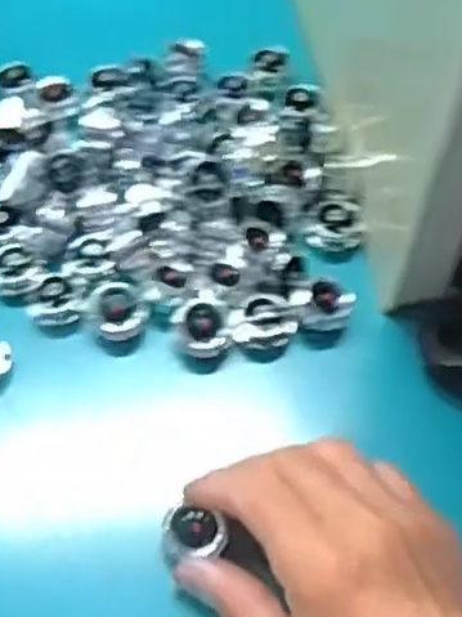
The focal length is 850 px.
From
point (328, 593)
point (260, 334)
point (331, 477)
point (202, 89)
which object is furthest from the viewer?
point (202, 89)

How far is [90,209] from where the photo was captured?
0.402 meters

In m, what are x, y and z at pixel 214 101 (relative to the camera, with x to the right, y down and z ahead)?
(-0.010, -0.105, 0.450)

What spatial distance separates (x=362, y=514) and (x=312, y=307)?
12.3 centimetres

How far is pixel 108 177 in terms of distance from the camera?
1.339 ft

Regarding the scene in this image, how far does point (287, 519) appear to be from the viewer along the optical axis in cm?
27.5

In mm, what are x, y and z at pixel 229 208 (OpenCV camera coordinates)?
(-1, -45, 401)

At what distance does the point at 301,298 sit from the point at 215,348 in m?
0.045

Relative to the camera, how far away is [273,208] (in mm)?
413

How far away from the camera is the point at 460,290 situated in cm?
38.8

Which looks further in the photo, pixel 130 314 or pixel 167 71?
pixel 167 71

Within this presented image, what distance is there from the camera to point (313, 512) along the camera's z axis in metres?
0.275

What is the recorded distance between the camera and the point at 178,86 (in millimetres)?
457

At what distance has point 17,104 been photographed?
422 millimetres

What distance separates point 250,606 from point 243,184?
193mm

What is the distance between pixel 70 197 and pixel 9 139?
5.0cm

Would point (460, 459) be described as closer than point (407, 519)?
No

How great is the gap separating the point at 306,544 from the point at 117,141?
23.2 cm

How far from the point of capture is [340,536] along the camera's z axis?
0.874ft

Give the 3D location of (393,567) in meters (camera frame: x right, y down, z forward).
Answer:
(0.050, 0.080, 0.265)

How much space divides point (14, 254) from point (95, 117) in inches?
3.23

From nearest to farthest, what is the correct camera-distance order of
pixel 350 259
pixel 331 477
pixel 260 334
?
pixel 331 477 < pixel 260 334 < pixel 350 259
